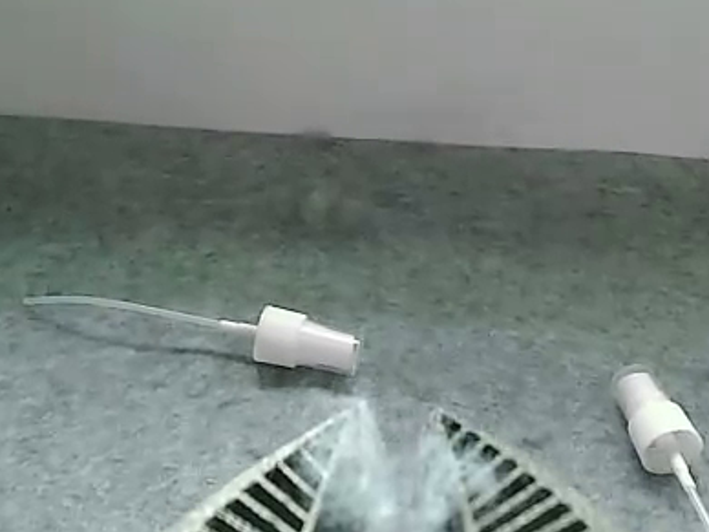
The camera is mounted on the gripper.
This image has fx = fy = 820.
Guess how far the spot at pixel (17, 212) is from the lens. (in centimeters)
42.2cm

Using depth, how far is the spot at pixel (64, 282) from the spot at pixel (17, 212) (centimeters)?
6.5cm

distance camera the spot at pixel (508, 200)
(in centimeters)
44.7cm

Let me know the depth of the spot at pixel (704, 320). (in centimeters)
37.0cm

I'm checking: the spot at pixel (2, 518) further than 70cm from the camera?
no

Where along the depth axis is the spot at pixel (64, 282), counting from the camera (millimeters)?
380mm

